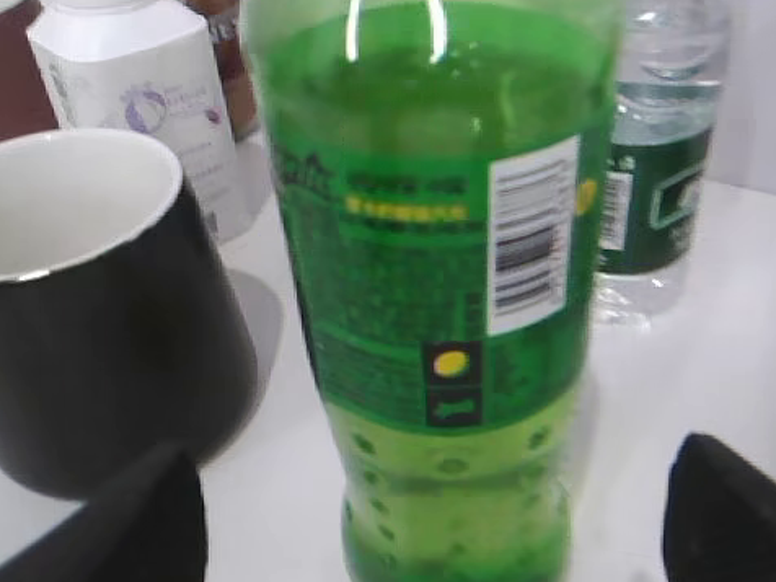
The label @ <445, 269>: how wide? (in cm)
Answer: 5 cm
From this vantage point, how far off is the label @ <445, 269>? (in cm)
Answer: 12 cm
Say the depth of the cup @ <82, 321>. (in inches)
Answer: 8 in
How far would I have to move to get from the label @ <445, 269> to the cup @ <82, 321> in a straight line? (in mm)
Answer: 129 mm
